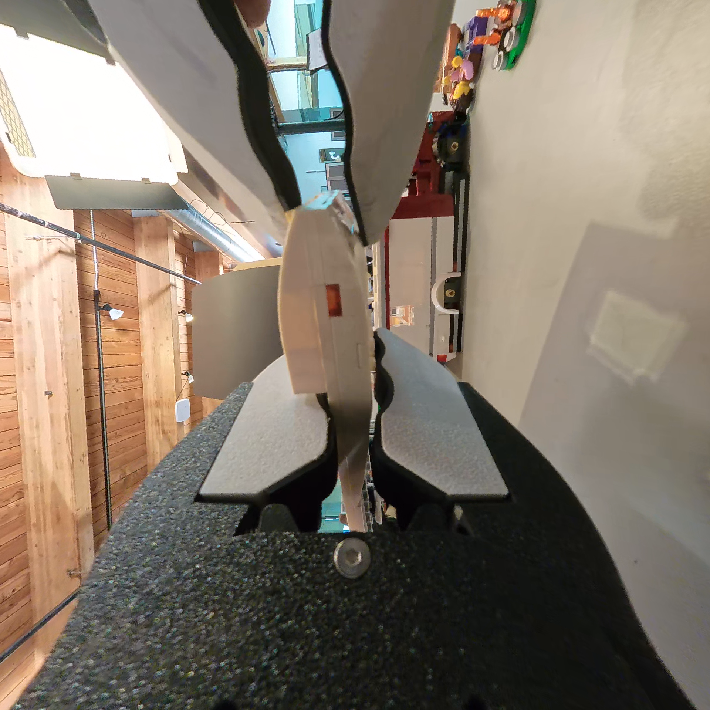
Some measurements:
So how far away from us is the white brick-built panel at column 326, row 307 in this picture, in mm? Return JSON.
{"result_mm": 74}
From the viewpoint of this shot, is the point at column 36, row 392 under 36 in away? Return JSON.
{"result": false}
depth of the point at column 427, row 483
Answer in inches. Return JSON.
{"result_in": 2.6}
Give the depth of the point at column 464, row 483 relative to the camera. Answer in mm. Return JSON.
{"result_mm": 65}
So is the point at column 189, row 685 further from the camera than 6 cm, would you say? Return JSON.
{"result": false}
